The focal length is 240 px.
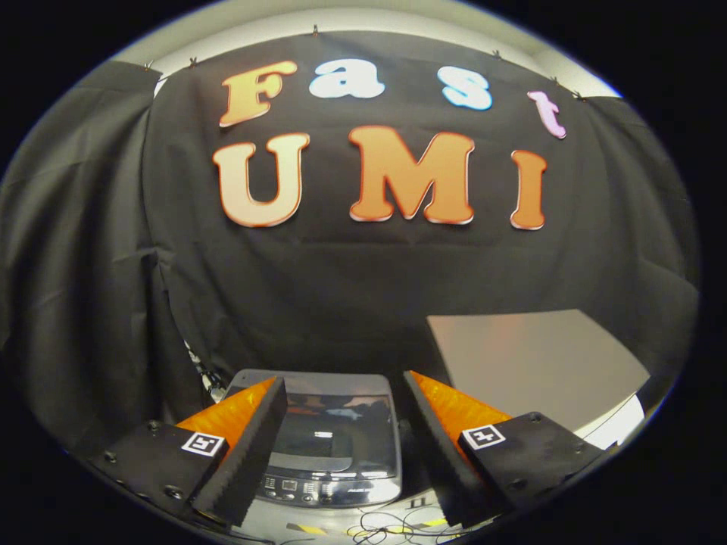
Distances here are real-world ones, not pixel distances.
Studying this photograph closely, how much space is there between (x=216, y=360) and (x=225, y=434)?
997 millimetres

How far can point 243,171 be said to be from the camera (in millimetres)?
631

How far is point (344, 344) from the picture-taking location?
0.83 metres

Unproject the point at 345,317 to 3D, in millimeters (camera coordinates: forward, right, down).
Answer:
(793, -57, 170)

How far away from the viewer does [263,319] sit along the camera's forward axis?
809 mm

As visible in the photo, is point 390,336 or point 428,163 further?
point 390,336

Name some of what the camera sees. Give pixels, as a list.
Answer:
- pale floor [335,523]
- grey board [531,363]
- washing machine [326,443]

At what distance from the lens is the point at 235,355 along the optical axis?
86.4cm

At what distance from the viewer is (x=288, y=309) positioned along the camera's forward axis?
79.1 centimetres

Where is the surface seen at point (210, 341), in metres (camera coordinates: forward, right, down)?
(0.805, -0.612, 0.322)

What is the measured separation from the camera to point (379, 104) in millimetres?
559

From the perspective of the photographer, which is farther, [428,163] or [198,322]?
[198,322]

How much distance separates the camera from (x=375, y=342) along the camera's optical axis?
82.6 cm

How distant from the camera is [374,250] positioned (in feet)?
2.35

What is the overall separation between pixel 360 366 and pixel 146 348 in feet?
2.67

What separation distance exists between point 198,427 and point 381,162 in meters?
0.72

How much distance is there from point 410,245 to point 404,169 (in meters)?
0.26
